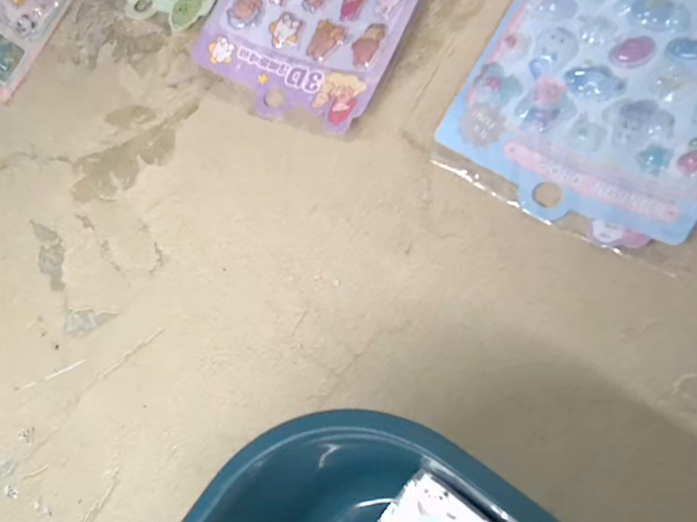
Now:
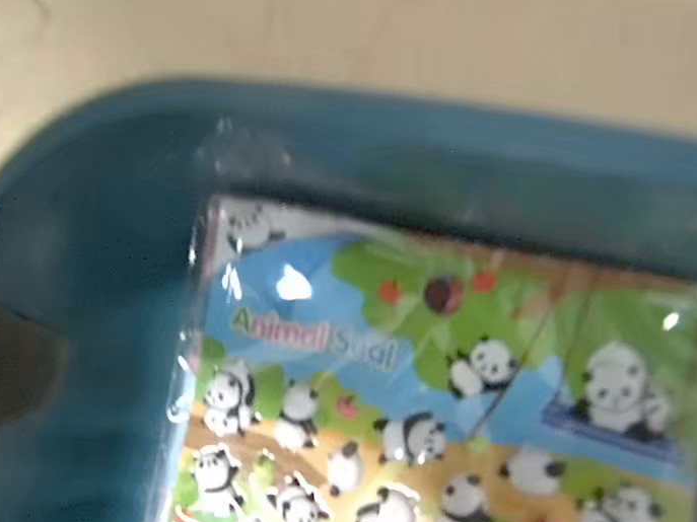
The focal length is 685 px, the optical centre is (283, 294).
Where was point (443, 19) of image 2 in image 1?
[409, 349]
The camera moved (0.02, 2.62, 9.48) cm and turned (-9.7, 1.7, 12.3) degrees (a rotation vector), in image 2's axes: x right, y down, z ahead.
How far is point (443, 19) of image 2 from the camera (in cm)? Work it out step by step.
In image 1: (409, 349)
Lens distortion: small, but non-square pixels can throw off triangulation
Depth by eye ≈ 15.9 cm
